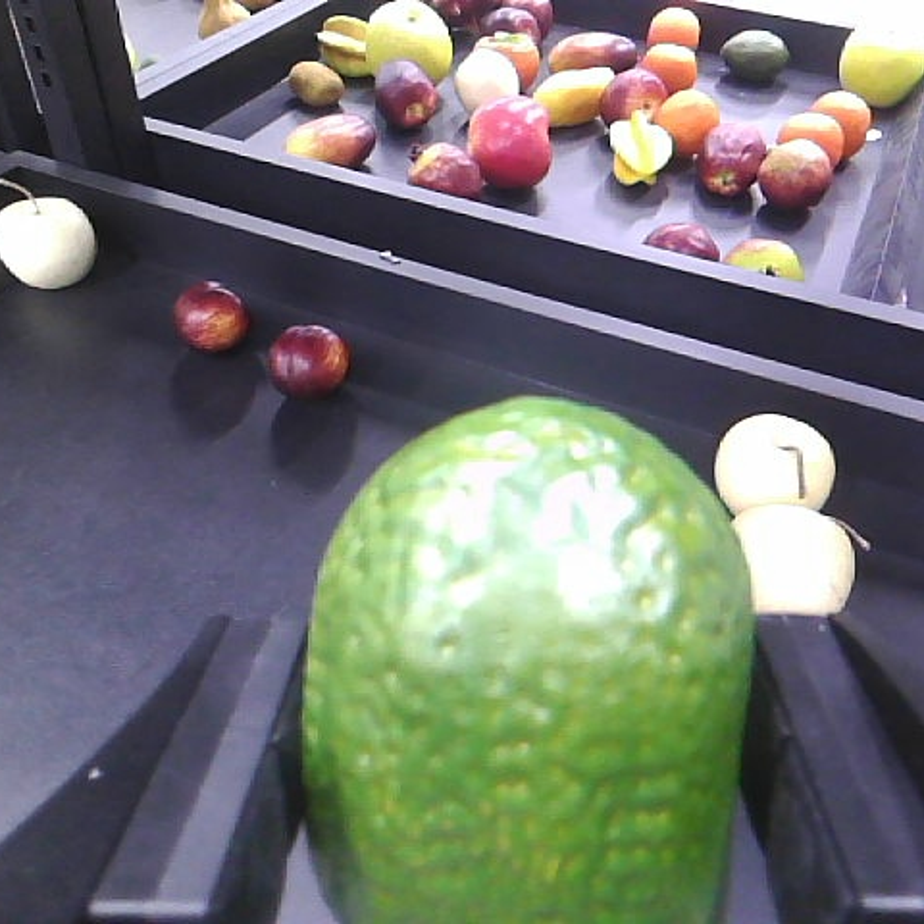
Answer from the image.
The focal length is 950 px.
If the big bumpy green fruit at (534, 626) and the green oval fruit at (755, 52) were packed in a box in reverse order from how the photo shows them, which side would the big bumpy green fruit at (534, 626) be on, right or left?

right

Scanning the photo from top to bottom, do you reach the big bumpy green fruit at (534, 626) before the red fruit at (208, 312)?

no

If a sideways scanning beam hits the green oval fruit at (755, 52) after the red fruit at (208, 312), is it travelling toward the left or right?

right

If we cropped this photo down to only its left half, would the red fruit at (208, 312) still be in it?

yes

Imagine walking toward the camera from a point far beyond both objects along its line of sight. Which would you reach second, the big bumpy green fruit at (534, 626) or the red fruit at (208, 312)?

the big bumpy green fruit

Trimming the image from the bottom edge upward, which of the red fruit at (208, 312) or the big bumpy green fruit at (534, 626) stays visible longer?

the red fruit

